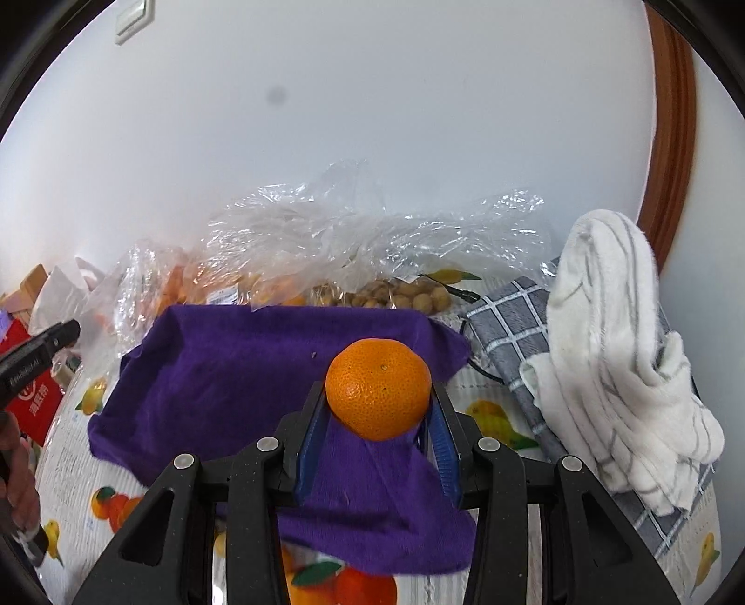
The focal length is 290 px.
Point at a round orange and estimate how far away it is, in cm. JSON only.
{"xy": [378, 383], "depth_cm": 10.2}
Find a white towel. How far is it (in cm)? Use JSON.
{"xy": [614, 393], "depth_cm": 15.6}
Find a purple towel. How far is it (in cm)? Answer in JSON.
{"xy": [213, 379], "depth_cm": 26.4}
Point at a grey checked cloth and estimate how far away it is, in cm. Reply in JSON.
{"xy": [508, 320], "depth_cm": 25.5}
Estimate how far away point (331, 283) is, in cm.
30.4
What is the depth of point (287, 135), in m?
0.29
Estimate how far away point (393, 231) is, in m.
0.27
